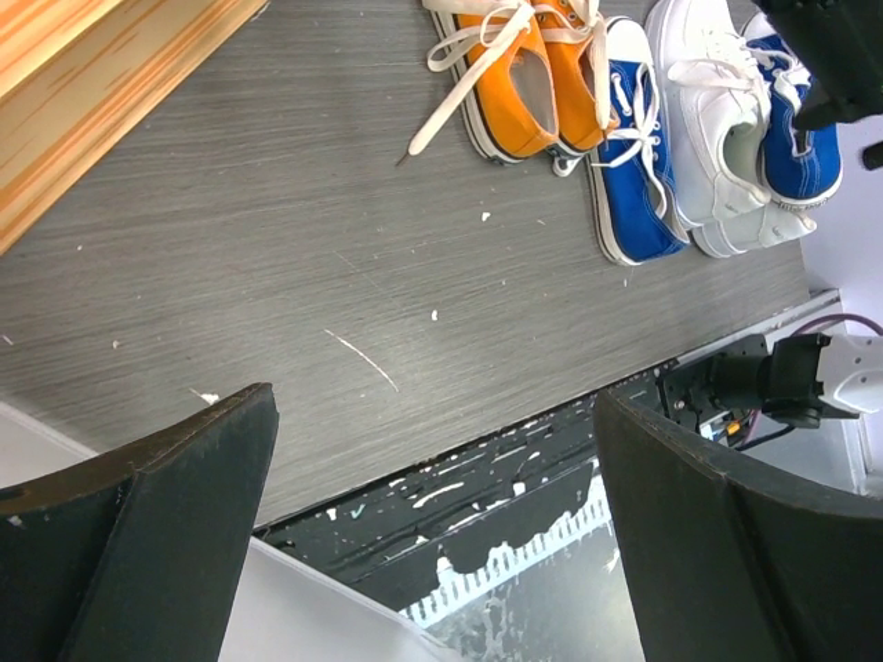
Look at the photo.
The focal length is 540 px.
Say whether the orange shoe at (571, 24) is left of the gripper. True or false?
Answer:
false
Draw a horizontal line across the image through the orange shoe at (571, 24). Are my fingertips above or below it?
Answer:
below
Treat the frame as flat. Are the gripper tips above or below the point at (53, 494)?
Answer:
above
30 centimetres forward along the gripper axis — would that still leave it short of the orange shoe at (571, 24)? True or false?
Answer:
true
